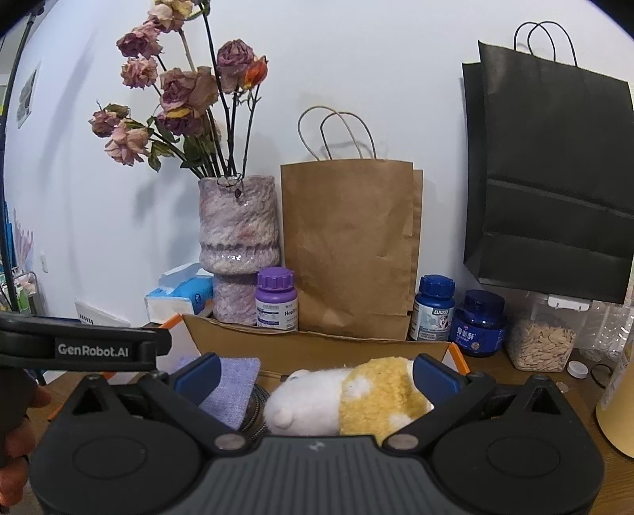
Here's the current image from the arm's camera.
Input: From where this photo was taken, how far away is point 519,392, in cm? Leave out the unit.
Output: 7.1
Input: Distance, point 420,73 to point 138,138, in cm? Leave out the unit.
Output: 44.4
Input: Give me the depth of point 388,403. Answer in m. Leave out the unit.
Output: 0.158
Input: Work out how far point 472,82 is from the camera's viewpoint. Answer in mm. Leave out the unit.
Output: 295
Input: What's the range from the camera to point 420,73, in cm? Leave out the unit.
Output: 35.8
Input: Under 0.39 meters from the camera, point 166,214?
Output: nope
